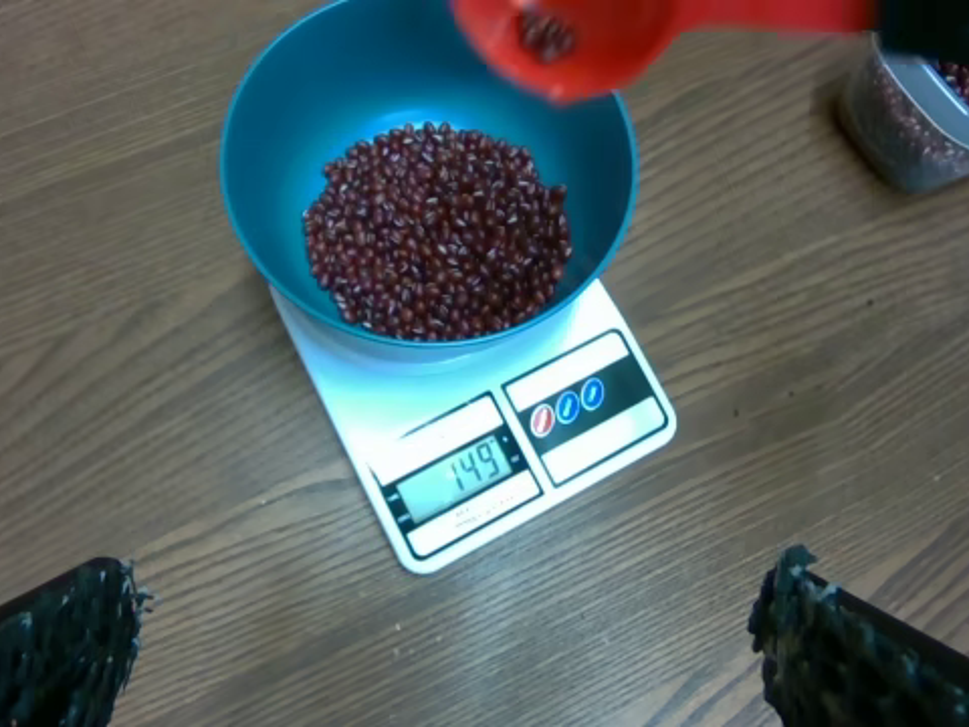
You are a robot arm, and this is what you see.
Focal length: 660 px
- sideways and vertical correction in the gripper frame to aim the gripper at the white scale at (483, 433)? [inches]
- 0.5 inches right / 3.8 inches down
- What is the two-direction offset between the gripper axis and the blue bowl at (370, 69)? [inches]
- 1.6 inches left / 2.4 inches up
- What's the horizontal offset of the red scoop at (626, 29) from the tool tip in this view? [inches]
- 1.8 inches right
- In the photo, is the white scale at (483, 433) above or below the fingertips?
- above
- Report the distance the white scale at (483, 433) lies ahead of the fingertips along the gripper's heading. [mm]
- 201 millimetres
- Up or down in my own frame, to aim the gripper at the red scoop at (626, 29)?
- up
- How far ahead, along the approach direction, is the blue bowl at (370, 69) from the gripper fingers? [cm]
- 27.4 centimetres
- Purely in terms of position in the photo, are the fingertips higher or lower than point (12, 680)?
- higher
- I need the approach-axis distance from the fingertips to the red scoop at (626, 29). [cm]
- 12.3 centimetres
